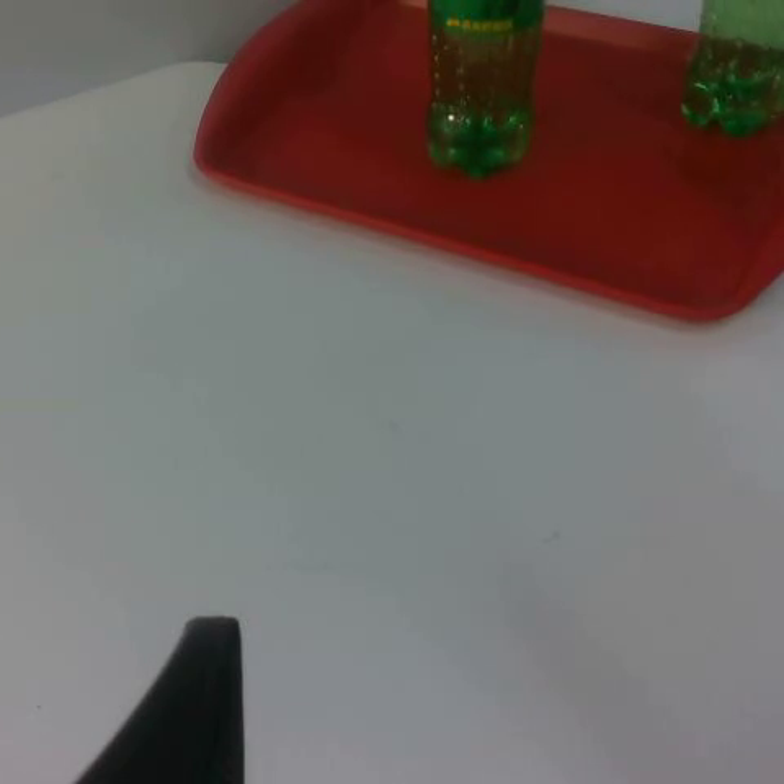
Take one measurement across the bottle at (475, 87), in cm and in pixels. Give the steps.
Physical span ≈ 5.7 cm
Endpoints: (432, 87), (532, 88)
Apparent span = sqrt((532 - 432)^2 + (88 - 87)^2) = 100 px
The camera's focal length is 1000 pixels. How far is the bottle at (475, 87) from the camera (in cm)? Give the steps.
Depth = focal length * physical span / apparent span = 1000 * 5.7 / 100 = 57.0 cm
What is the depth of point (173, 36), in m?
0.730
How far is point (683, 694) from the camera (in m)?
0.402
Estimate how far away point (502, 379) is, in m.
0.517
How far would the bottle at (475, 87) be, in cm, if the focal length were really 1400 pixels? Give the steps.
Depth = focal length * physical span / apparent span = 1400 * 5.7 / 100 = 79.8 cm
